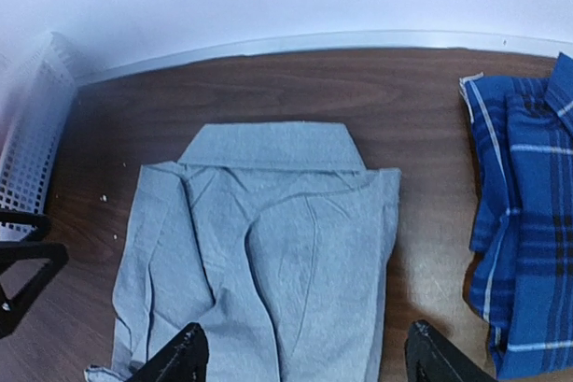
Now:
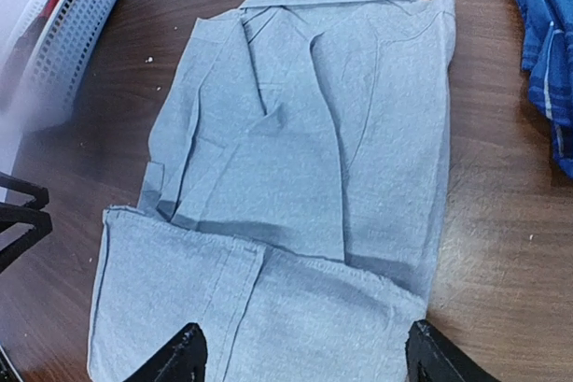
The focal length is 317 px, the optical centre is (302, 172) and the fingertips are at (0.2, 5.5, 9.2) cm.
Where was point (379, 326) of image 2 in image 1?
out of view
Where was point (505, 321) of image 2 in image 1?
out of view
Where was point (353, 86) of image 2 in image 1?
[289, 284]
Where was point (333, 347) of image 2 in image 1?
out of view
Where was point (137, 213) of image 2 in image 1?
[113, 375]
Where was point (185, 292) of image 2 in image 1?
out of view
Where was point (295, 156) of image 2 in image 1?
[238, 354]
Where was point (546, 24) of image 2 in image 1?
[502, 208]
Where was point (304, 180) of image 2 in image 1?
[248, 375]
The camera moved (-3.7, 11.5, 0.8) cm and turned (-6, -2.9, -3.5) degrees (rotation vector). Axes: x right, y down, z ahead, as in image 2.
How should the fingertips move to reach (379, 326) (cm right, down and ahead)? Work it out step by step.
In image 1: out of view, so can't triangulate
Depth: about 15.2 cm
Right of the camera: about 4.1 cm
Down from the camera: about 8.2 cm
Offset = (right, down, depth) - fingertips = (4.1, 8.2, 15.2) - (0.2, 5.5, 9.2) = (3.9, 2.7, 6.0) cm
Between the fingers? no
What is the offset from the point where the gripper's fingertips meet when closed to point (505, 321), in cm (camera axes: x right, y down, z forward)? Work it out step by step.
In image 1: out of view, so can't triangulate
Depth: about 15.3 cm
Right of the camera: about 12.5 cm
Down from the camera: about 9.2 cm
Offset = (right, down, depth) - fingertips = (12.5, 9.2, 15.3) - (0.2, 5.5, 9.2) = (12.3, 3.7, 6.1) cm
Between the fingers? no
